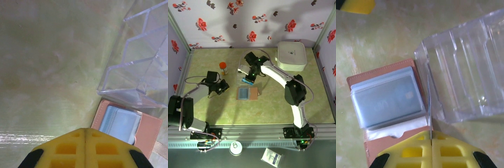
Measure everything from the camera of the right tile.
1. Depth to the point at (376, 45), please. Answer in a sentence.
Seen from the camera, the point at (376, 45) lies at a depth of 0.210 m.
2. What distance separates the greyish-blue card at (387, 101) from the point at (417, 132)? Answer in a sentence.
As the crow flies, the greyish-blue card at (387, 101) to the point at (417, 132) is 0.061 m.
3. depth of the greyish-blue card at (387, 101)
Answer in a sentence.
The distance from the camera to the greyish-blue card at (387, 101) is 0.195 m.
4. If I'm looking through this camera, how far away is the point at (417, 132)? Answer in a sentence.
Seen from the camera, the point at (417, 132) lies at a depth of 0.193 m.
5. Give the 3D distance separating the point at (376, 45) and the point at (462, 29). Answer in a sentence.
The Euclidean distance from the point at (376, 45) to the point at (462, 29) measures 0.130 m.
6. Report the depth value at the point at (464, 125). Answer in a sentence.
The point at (464, 125) lies at roughly 0.198 m from the camera.
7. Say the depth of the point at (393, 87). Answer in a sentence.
Relative to the camera, the point at (393, 87) sits at a depth of 0.194 m.
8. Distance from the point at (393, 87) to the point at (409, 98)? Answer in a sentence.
The point at (409, 98) and the point at (393, 87) sit about 0.029 m from each other.
